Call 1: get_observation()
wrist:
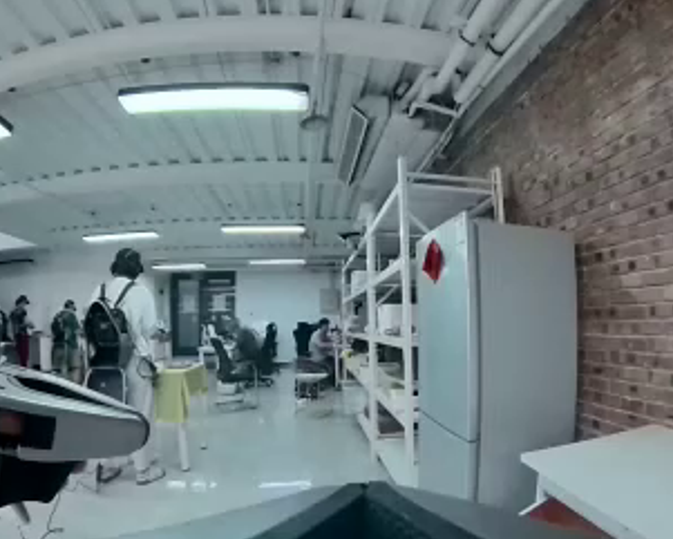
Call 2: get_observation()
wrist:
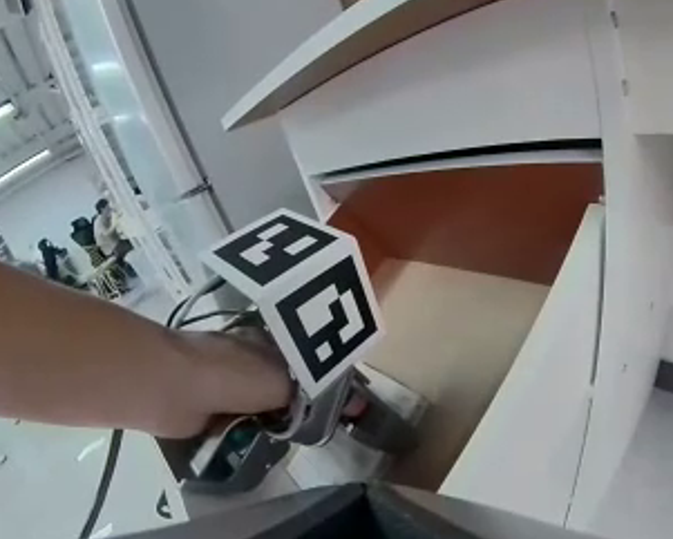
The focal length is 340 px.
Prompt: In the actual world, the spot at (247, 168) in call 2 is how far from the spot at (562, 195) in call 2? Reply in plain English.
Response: Somewhere around 2.1 ft.

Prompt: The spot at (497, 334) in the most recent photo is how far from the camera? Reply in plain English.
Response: Roughly 0.9 ft from the viewpoint.

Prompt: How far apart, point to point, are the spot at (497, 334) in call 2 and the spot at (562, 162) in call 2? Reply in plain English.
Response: It's about 0.5 ft.

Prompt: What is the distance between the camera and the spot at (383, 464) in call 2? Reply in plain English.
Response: Around 0.8 ft.

